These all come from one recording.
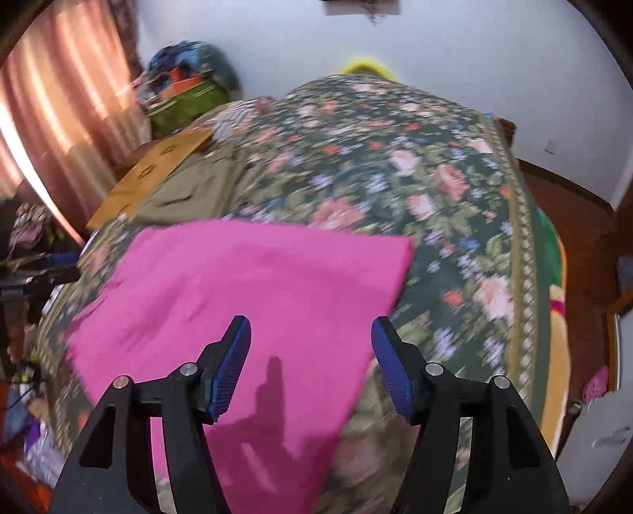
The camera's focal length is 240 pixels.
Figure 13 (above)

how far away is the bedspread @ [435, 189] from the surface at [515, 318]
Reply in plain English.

186 millimeters

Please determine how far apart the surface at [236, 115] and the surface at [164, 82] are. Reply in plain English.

~963 millimeters

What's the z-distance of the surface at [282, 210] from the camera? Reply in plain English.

I'd say 316 millimeters.

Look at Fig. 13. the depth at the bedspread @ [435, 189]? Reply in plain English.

Roughly 273 millimeters.

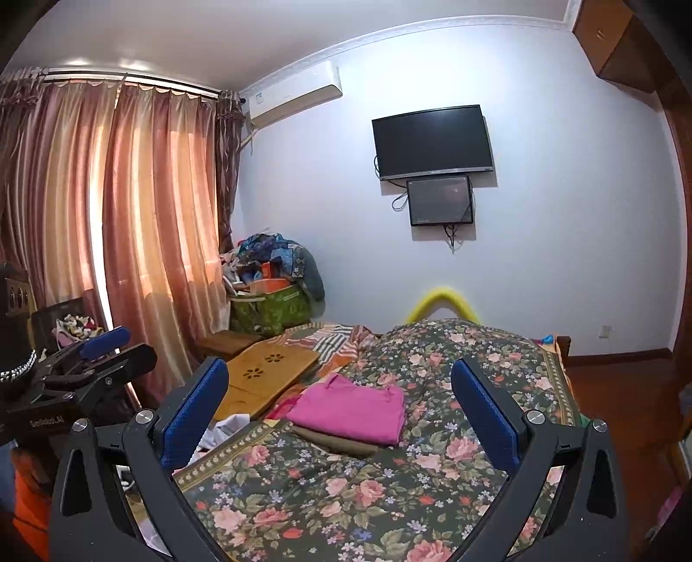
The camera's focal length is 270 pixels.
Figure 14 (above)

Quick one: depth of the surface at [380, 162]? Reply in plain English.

Depth: 1569 millimeters.

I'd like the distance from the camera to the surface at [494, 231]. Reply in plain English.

Depth: 1405 millimeters.

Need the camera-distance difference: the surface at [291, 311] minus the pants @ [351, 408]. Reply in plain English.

I'd say 1347 millimeters.

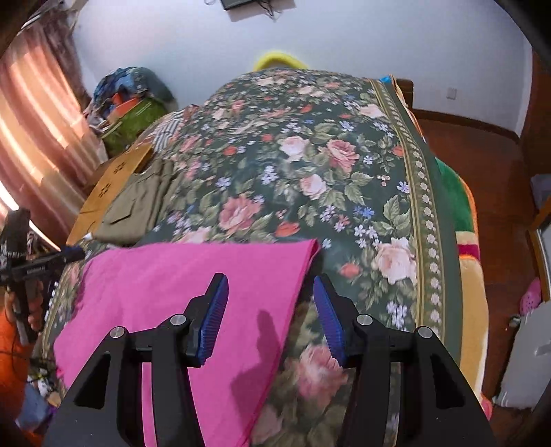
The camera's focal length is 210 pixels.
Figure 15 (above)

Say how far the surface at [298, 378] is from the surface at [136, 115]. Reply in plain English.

Straight line: 1773 millimeters.

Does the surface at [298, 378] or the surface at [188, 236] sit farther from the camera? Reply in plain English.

The surface at [188, 236], I'd say.

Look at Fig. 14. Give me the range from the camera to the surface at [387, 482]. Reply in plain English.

Around 336 millimeters.

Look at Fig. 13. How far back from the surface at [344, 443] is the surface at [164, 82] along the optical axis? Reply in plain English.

Approximately 985 millimeters.

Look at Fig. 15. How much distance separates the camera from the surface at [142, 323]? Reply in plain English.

That's 153 millimeters.

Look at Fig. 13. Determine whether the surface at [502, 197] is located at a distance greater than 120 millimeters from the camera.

Yes

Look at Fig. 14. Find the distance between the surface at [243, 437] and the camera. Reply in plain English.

Its depth is about 481 millimeters.

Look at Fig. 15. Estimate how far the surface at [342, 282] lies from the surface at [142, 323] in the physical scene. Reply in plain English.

Estimated: 200 millimeters.

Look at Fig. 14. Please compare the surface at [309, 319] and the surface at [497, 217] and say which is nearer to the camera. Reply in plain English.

The surface at [497, 217] is in front.

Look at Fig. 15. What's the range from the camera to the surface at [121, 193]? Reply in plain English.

Close to 420 millimeters.

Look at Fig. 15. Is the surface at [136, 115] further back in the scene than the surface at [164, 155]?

Yes

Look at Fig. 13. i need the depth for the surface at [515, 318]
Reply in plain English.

Looks like 188 millimeters.

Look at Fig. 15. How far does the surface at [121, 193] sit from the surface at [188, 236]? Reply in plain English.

Estimated: 289 millimeters.

